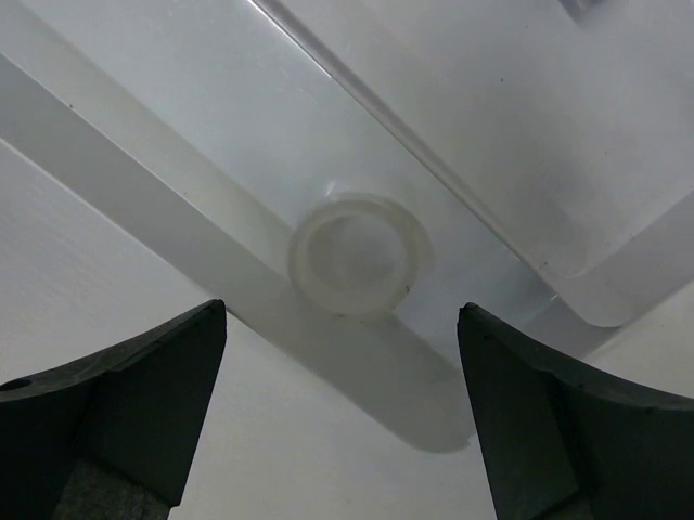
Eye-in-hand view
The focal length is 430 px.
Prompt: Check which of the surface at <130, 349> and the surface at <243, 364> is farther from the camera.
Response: the surface at <243, 364>

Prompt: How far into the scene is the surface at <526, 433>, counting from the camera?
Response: about 89 mm

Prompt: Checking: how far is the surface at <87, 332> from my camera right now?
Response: about 209 mm

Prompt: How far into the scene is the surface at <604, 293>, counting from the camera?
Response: about 165 mm

